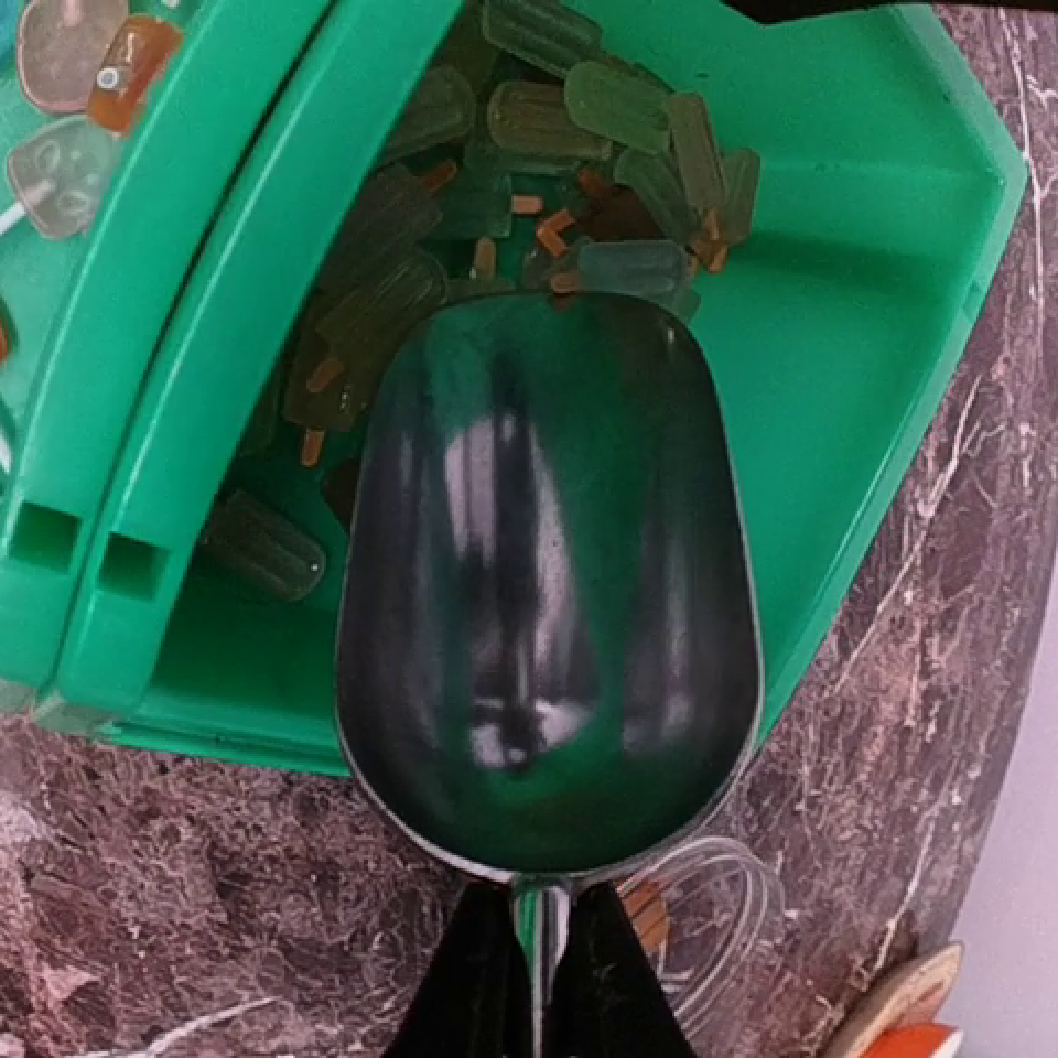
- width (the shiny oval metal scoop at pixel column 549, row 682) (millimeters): 55
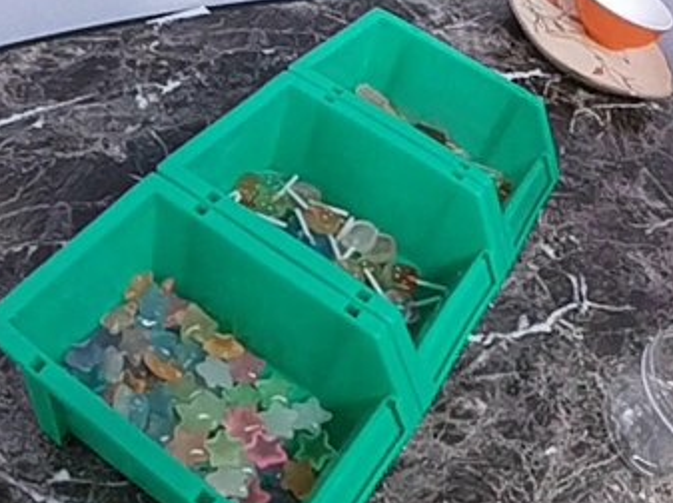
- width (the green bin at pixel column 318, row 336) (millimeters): 126
